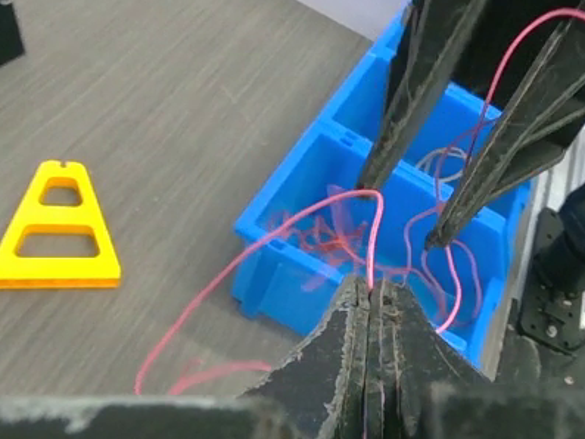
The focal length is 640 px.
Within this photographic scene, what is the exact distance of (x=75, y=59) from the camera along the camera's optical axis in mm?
725

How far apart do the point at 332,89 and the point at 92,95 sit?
28.3cm

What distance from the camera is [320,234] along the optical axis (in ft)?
2.145

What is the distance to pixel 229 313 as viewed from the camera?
585 mm

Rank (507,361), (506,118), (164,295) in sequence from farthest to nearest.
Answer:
(507,361), (164,295), (506,118)

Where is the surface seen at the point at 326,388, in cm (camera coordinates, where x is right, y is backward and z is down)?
(0.4, -8.1, 2.1)

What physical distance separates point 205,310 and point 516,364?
0.313 m

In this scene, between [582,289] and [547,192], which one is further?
[547,192]

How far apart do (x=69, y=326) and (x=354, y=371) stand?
0.495 metres

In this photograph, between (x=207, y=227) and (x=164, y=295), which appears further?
(x=207, y=227)

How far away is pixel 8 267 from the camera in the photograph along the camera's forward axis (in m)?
0.543

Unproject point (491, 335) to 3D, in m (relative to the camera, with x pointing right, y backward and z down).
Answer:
(0.206, -0.640, 0.120)

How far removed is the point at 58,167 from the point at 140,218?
8.5 cm

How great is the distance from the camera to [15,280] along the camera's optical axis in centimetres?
54.2

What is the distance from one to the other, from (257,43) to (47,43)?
240 millimetres

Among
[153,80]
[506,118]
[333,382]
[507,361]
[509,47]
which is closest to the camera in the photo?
[333,382]

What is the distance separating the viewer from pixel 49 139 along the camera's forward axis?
0.650 m

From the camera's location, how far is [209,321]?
1.885 ft

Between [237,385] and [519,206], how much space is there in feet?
1.192

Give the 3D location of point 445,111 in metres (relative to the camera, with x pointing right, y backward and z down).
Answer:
(0.172, -0.694, -0.121)

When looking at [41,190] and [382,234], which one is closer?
[41,190]

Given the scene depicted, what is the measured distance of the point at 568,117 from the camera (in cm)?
20.4

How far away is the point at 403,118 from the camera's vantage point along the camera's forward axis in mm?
186
